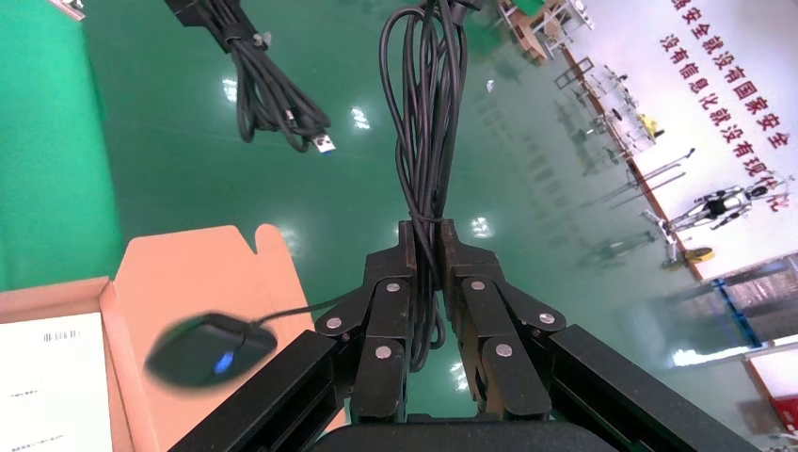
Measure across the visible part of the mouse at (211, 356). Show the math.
True span ≈ 8.6 cm
Endpoints: (198, 315), (220, 382)
Apparent span = √((220 − 198)² + (382 − 315)²) = 71 px
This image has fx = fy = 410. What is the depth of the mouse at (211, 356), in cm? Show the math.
Distance from the camera = focal length × true span / apparent span = 410 × 8.6 / 71 = 49.7 cm
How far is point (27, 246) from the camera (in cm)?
46.4
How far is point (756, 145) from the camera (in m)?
3.538
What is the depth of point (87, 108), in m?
0.579
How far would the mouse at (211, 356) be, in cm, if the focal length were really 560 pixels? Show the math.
Distance from the camera = focal length × true span / apparent span = 560 × 8.6 / 71 = 67.8 cm
